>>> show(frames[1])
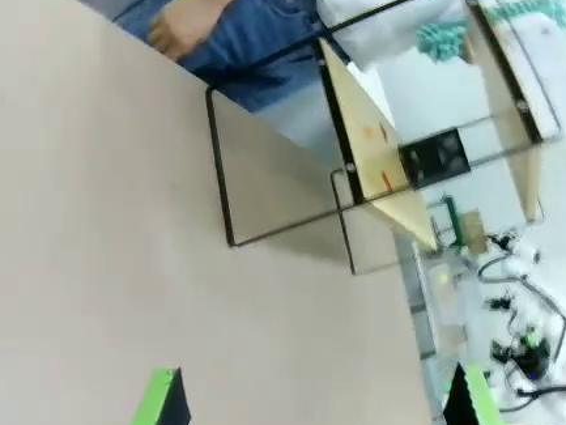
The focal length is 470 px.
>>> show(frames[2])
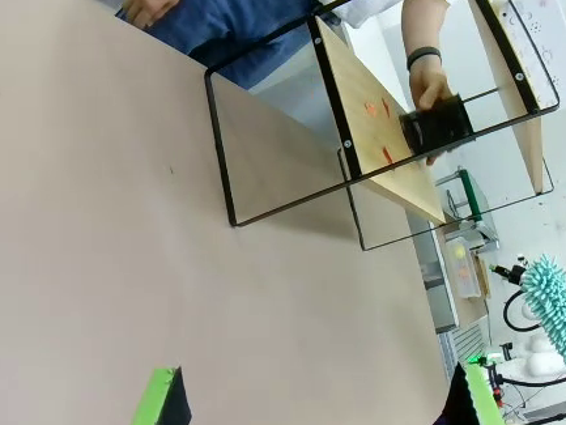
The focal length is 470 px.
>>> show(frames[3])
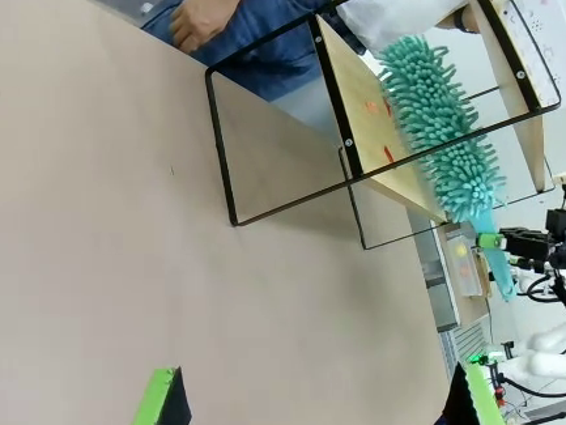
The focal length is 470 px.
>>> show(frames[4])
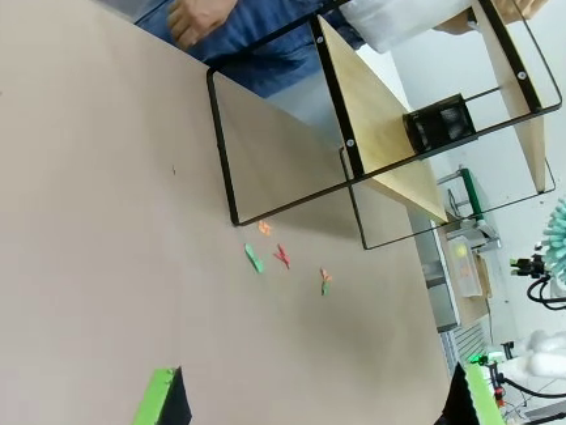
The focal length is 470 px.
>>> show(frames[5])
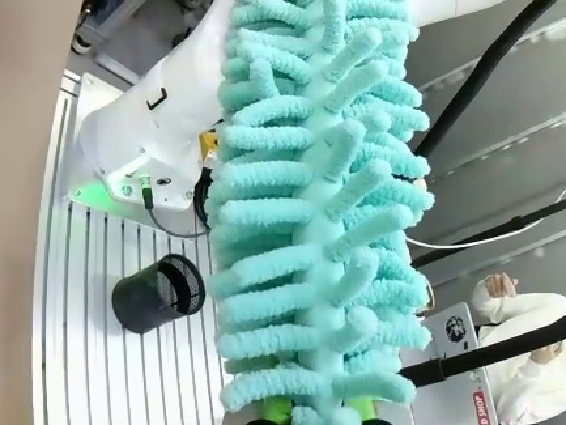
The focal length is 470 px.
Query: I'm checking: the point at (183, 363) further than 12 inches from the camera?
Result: Yep.
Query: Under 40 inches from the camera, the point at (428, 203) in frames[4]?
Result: Yep.
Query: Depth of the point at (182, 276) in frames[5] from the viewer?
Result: Approx. 23.2 inches.
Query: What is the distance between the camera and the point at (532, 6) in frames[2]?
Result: Approx. 15.7 inches.
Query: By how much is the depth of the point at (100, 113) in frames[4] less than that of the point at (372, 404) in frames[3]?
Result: 11.3 inches.
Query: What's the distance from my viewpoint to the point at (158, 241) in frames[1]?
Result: Approx. 16.4 inches.
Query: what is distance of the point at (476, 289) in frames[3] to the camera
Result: Approx. 83.7 inches.
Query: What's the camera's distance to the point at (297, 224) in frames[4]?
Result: Approx. 25.9 inches.
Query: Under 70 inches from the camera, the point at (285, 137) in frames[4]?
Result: Yep.
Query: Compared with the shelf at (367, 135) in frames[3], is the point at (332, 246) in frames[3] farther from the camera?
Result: Yep.
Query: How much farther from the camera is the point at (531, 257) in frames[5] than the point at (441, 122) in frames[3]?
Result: 61.9 inches.
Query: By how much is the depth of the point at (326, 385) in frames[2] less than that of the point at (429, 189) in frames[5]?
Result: 80.9 inches.
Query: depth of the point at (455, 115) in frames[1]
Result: Approx. 110.5 inches.
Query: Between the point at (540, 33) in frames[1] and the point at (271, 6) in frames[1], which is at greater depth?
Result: The point at (271, 6) in frames[1].
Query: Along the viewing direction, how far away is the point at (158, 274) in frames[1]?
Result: Approx. 15.9 inches.
